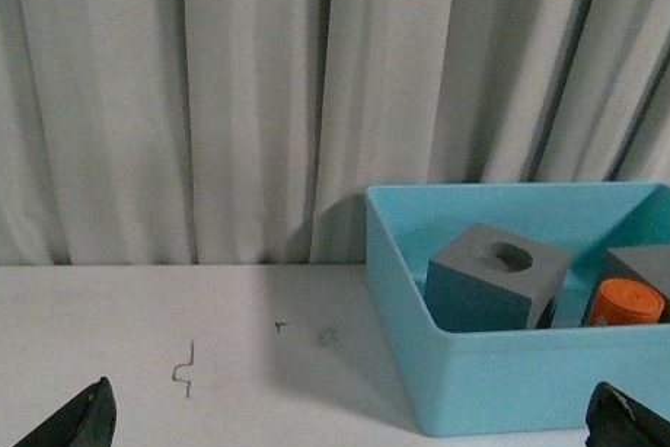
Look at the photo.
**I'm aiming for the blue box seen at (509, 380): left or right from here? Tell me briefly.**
Right, that's it.

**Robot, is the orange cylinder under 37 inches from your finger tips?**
yes

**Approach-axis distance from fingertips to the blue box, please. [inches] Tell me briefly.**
8.9 inches forward.

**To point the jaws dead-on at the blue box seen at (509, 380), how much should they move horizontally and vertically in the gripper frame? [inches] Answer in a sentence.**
The gripper should go 5.6 inches right and 7.7 inches down.

